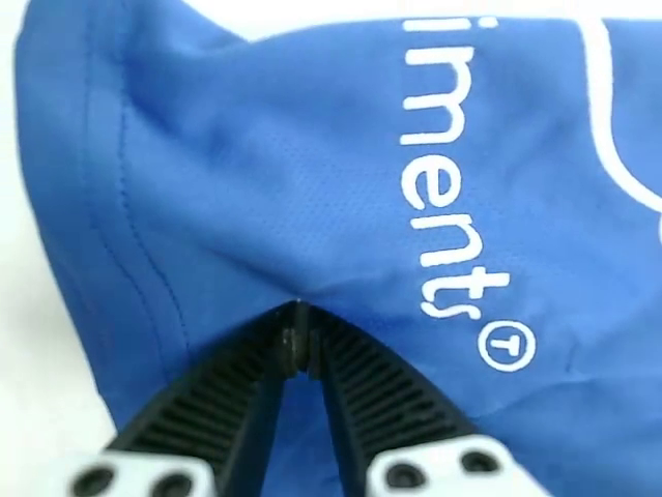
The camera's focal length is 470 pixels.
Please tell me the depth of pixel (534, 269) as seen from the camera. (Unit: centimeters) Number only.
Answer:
13.3
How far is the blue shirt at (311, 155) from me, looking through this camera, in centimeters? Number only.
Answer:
11.4
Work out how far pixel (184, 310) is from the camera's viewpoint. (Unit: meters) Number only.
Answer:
0.121
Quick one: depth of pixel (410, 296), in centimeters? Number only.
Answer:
13.0
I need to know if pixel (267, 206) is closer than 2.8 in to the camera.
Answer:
no
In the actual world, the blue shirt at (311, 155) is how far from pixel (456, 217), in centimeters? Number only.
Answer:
4.3
